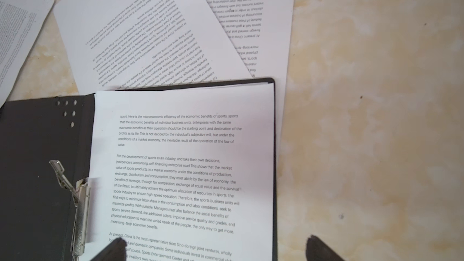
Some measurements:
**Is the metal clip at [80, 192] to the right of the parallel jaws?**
no

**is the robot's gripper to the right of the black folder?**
yes

